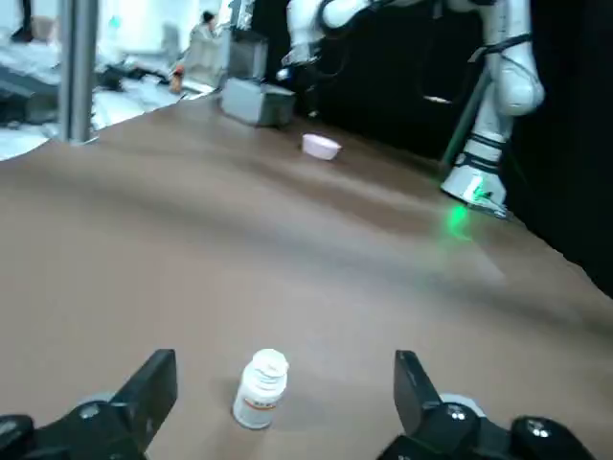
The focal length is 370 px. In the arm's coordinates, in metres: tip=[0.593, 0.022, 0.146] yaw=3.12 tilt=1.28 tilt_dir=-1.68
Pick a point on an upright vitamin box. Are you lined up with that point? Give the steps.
Upright vitamin box: at (261, 388)
Going straight down, the gripper lands: below the image
Error right in the image ≈ 0.002 m
Error up in the image ≈ 0.075 m
Image right, in the arm's axes = (cos(yaw), sin(yaw)) = (cos(3.12), sin(3.12)) = (-1.000, 0.022)
Image up, in the arm's axes = (-sin(yaw), cos(yaw)) = (-0.022, -1.000)
Move = error right · image right + error up · image up = 0.002 · (-1.000, 0.022) + 0.075 · (-0.022, -1.000) = (-0.004, -0.075) m
New position = tip + move = (0.593, 0.022) + (-0.004, -0.075) = (0.589, -0.053) m
Distance to move = √((-0.004)² + (-0.075)²) = 0.075 m
Lined up (within 0.02 m)? 0.075 ≥ 0.02, so no
